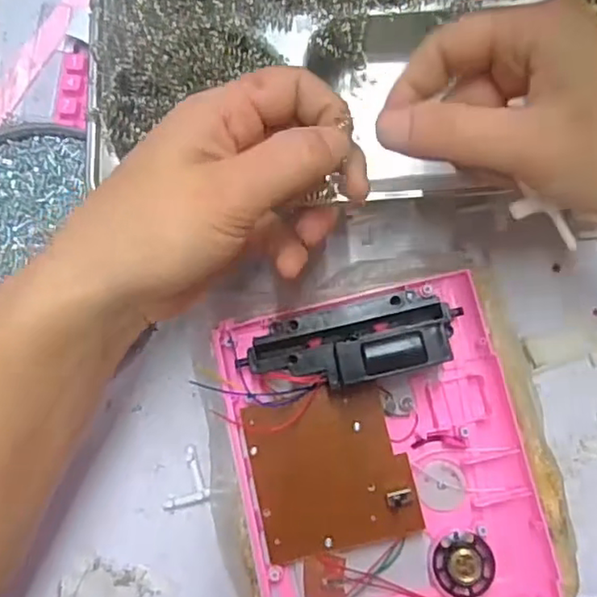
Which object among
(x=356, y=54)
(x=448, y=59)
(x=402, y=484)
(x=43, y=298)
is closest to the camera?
(x=43, y=298)

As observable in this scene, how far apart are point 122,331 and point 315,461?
0.118 m

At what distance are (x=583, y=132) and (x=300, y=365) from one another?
0.520 feet

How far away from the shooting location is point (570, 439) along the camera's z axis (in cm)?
33.1

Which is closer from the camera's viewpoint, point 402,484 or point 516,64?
point 516,64

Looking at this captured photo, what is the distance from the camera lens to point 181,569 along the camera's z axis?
338 millimetres

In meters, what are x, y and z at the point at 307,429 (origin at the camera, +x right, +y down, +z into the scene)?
(0.005, 0.063, 0.301)

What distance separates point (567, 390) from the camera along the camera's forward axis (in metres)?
0.333

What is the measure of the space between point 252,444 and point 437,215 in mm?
161

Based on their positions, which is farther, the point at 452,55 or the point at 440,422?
the point at 440,422

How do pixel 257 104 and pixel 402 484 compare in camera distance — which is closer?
pixel 257 104

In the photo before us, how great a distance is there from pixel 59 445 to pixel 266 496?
101mm

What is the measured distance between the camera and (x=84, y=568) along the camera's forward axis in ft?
1.124

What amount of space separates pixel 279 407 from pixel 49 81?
0.245 m

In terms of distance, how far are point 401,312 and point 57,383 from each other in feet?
0.502

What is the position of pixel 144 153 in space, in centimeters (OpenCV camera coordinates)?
(-5.5, -5.2, 21.7)

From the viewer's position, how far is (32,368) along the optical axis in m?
0.217

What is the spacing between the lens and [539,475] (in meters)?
0.289

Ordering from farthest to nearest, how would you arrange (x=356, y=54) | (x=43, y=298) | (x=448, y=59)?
(x=356, y=54) → (x=448, y=59) → (x=43, y=298)

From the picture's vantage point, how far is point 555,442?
33.1 cm

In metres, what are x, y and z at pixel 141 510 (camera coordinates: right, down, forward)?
(-0.084, 0.113, 0.344)

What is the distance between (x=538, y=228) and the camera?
0.335 m

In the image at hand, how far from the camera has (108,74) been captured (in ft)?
1.032
